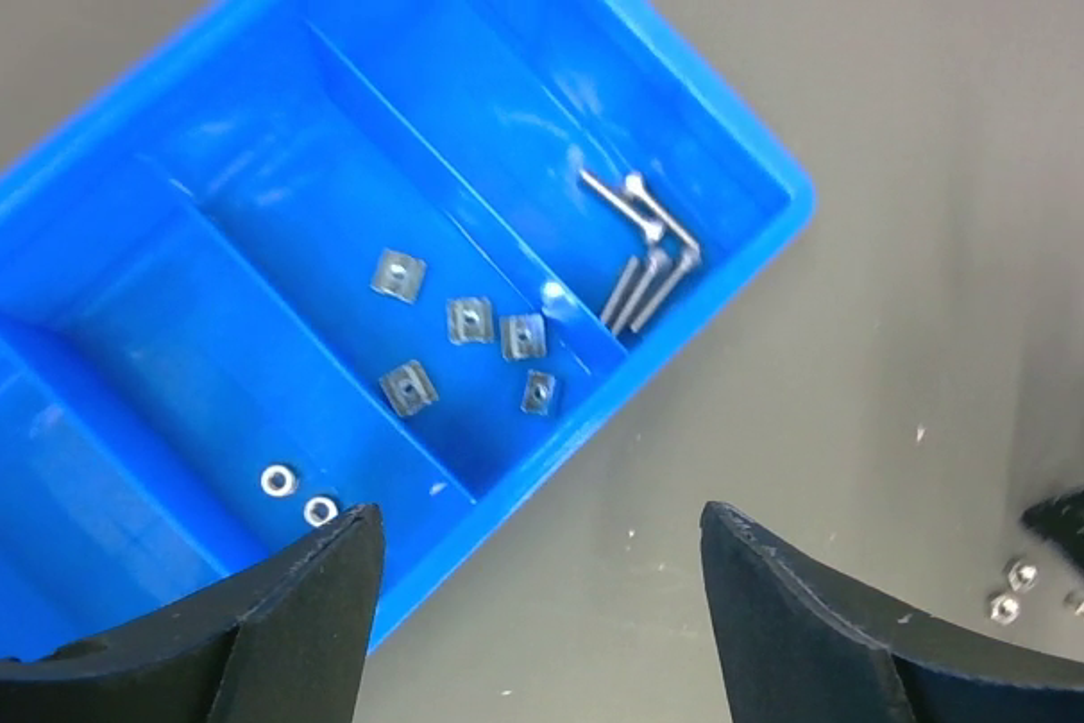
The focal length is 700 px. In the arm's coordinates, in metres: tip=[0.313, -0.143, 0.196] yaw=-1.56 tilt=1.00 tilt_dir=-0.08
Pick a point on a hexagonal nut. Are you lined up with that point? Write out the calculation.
Hexagonal nut: at (1004, 607)
Spot straight below the gripper: (503, 518)
Error right in the image ≈ 0.257 m
Error up in the image ≈ -0.045 m
Image right, in the arm's axes = (cos(yaw), sin(yaw)) = (cos(-1.56), sin(-1.56)) = (0.011, -1.000)
Image up, in the arm's axes = (-sin(yaw), cos(yaw)) = (1.000, 0.011)
Move = error right × image right + error up × image up = 0.257 × (0.011, -1.000) + (-0.045) × (1.000, 0.011) = (-0.042, -0.257) m
New position = tip + move = (0.313, -0.143) + (-0.042, -0.257) = (0.271, -0.400) m
Length of the move = √((-0.042)² + (-0.257)²) = 0.260 m
Lined up (within 0.02 m)? 0.260 ≥ 0.02, so no
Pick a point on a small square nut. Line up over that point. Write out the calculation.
Small square nut: at (401, 272)
Spot straight below the gripper: (503, 518)
Error right in the image ≈ -0.042 m
Error up in the image ≈ 0.110 m
Image right, in the arm's axes = (cos(yaw), sin(yaw)) = (cos(-1.56), sin(-1.56)) = (0.011, -1.000)
Image up, in the arm's axes = (-sin(yaw), cos(yaw)) = (1.000, 0.011)
Move = error right × image right + error up × image up = -0.042 × (0.011, -1.000) + 0.110 × (1.000, 0.011) = (0.110, 0.043) m
New position = tip + move = (0.313, -0.143) + (0.110, 0.043) = (0.423, -0.100) m
Length of the move = √(0.110² + 0.043²) = 0.118 m
Lined up already (within 0.02 m)? 0.118 ≥ 0.02, so no
